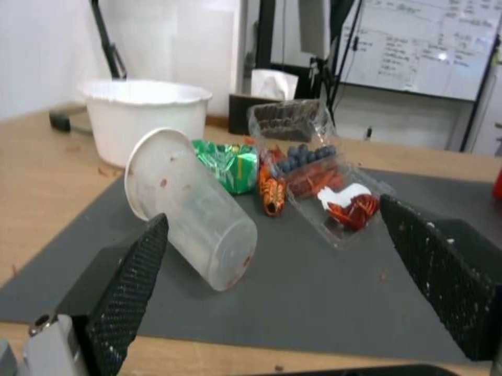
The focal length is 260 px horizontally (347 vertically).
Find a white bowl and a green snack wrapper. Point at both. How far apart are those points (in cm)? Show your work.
White bowl: pixel (144, 115), depth ≈ 38.5 cm
Green snack wrapper: pixel (227, 164), depth ≈ 37.8 cm
Offset across the image ≈ 14.0 cm
Depth offset = 38.5 - 37.8 = 0.7 cm
Distance = sqrt(offset across the image^2 + depth offset^2) = sqrt(14.0^2 + 0.7^2) = 14.0 cm
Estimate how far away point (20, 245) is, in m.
0.261
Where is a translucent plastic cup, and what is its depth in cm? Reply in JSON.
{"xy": [188, 209], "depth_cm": 22.9}
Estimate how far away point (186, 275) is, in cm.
24.9
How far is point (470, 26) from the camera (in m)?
2.254
